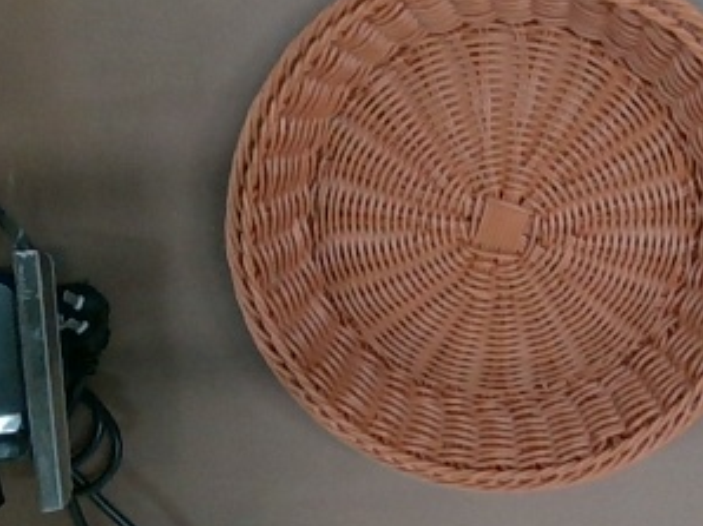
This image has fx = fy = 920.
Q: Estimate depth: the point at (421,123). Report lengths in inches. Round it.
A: 20 inches.
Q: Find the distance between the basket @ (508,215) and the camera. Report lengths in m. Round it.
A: 0.51 meters.
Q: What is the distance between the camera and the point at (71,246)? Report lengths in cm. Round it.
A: 57 centimeters.
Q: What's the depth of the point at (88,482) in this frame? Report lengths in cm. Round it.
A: 61 centimeters.
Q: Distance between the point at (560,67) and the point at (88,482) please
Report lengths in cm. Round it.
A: 40 centimeters.
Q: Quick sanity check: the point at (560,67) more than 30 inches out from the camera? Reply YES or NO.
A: NO.
